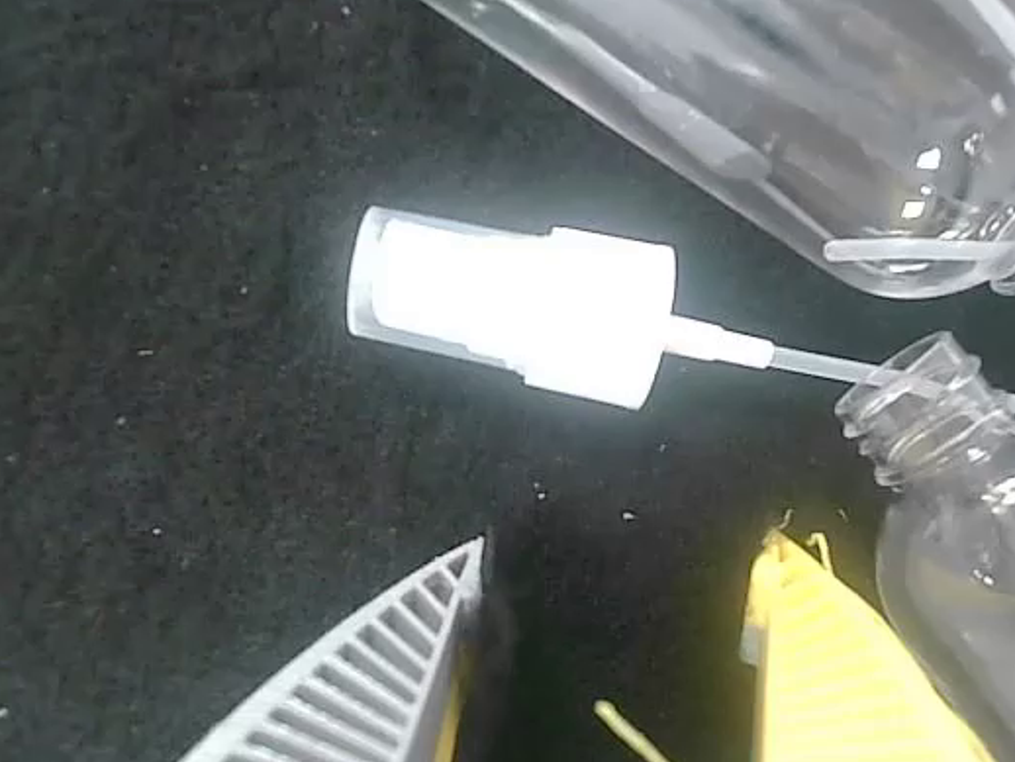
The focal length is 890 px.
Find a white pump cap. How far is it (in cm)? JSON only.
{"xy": [565, 306], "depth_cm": 13.8}
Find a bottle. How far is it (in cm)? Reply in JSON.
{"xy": [914, 120], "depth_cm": 12.8}
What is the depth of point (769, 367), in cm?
15.1
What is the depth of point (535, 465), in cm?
14.7
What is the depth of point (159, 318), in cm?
14.6
